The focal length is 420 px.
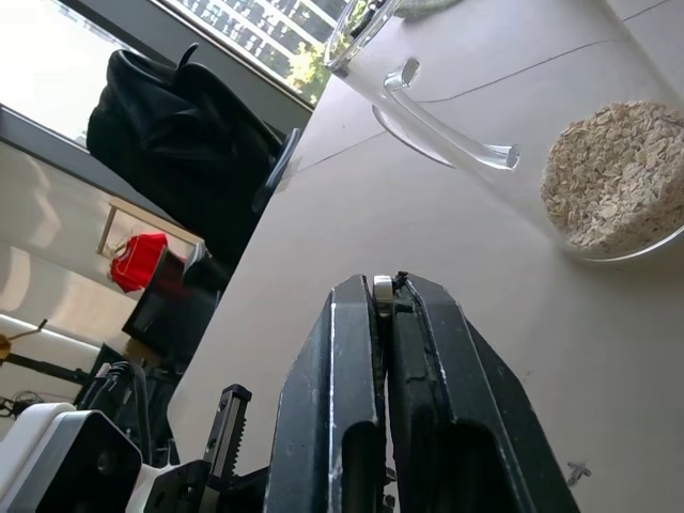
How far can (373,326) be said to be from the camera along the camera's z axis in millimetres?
73

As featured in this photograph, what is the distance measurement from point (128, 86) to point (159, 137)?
130mm

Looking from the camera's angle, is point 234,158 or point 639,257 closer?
point 639,257

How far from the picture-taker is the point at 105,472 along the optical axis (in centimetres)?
15.1

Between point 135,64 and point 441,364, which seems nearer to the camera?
point 441,364

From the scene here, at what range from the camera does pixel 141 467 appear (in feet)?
0.576

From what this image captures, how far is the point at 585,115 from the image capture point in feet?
0.615

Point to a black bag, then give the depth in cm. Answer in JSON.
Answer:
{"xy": [182, 149], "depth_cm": 95.9}

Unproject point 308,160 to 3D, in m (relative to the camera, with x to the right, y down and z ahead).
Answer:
(-0.034, -0.132, 0.559)

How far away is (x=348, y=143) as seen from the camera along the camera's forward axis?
17.94 inches

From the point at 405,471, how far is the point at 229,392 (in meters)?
0.155

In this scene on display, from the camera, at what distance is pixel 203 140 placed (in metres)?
0.983

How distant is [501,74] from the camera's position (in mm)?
267

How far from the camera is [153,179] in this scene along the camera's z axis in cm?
100.4

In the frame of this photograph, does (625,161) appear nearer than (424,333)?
No

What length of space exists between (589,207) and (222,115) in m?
0.965

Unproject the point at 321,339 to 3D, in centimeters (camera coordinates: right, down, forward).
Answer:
(-0.2, 1.3, 7.2)
